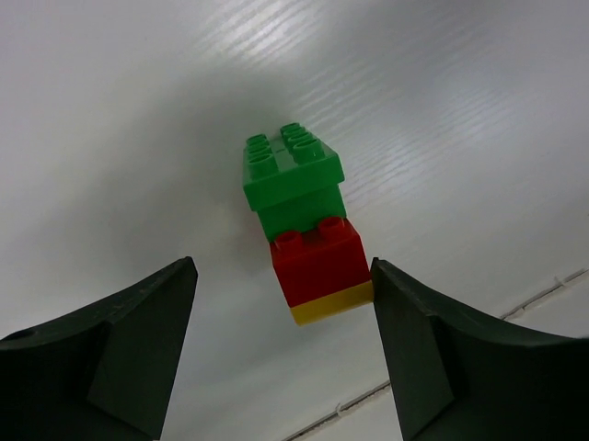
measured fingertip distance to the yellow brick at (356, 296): 3.5 cm
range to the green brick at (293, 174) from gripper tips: 4.9 cm
